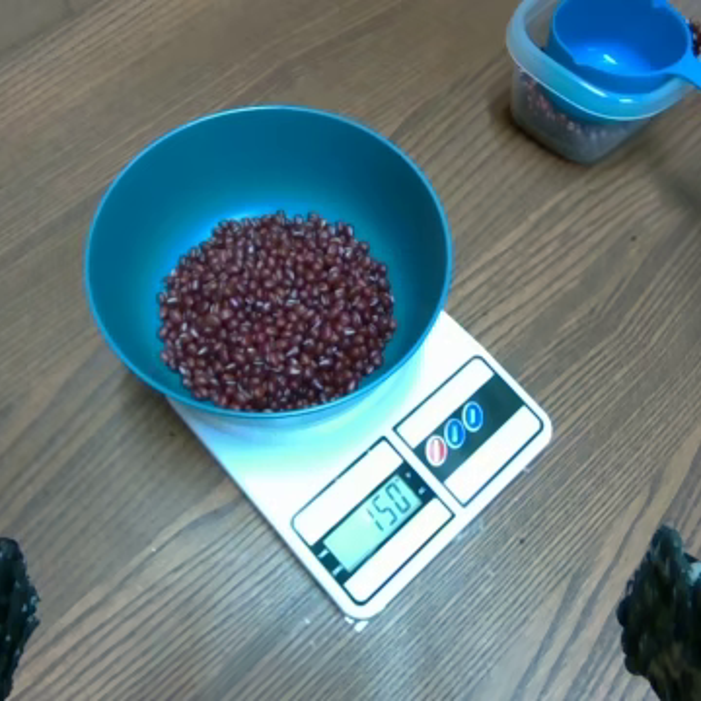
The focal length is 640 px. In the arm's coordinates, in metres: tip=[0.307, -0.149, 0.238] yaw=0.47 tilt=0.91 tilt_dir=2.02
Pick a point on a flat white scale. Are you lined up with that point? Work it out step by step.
Flat white scale: pixel (400, 499)
Going straight down, the gripper lands at: (326, 636)
Gap right in the image ≈ 0.038 m
Gap up in the image ≈ 0.065 m
Image right, in the arm's axes = (cos(yaw), sin(yaw)) = (cos(0.47), sin(0.47)) = (0.892, 0.453)
Image up, in the arm's axes = (-sin(yaw), cos(yaw)) = (-0.453, 0.892)
Move = gap right × image right + gap up × image up = 0.038 × (0.892, 0.453) + 0.065 × (-0.453, 0.892) = (0.004, 0.075) m
Goal = tip + move = (0.307, -0.149) + (0.004, 0.075) = (0.311, -0.074) m
Length of the move = √(0.004² + 0.075²) = 0.075 m
Lined up (within 0.02 m)? 0.075 ≥ 0.02, so no
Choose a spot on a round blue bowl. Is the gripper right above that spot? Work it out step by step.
Round blue bowl: pixel (152, 195)
Going straight down, the gripper lands at: (326, 636)
Gap right in the image ≈ -0.093 m
Gap up in the image ≈ 0.203 m
Image right, in the arm's axes = (cos(yaw), sin(yaw)) = (cos(0.47), sin(0.47)) = (0.892, 0.453)
Image up, in the arm's axes = (-sin(yaw), cos(yaw)) = (-0.453, 0.892)
Move = gap right × image right + gap up × image up = -0.093 × (0.892, 0.453) + 0.203 × (-0.453, 0.892) = (-0.175, 0.139) m
Goal = tip + move = (0.307, -0.149) + (-0.175, 0.139) = (0.132, -0.010) m
Length of the move = √((-0.175)² + 0.139²) = 0.223 m
Lined up (within 0.02 m)? 0.223 ≥ 0.02, so no
